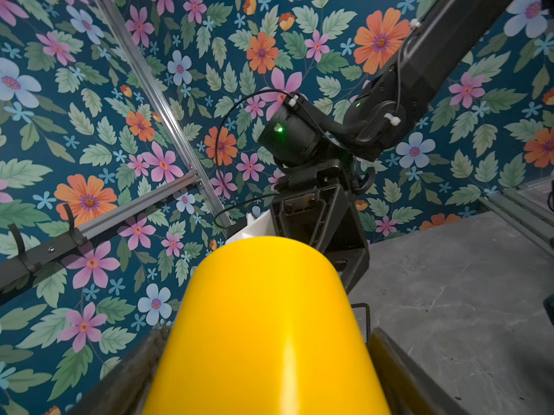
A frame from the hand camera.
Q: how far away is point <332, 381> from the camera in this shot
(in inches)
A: I'd say 2.4 in.
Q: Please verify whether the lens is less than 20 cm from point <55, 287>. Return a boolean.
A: False
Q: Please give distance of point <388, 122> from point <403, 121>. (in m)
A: It comes to 0.022 m.
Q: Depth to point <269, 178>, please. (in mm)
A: Roughly 759 mm.
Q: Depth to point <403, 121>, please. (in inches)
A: It's about 10.0 in away.
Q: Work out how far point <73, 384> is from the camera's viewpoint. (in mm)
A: Approximately 381 mm.
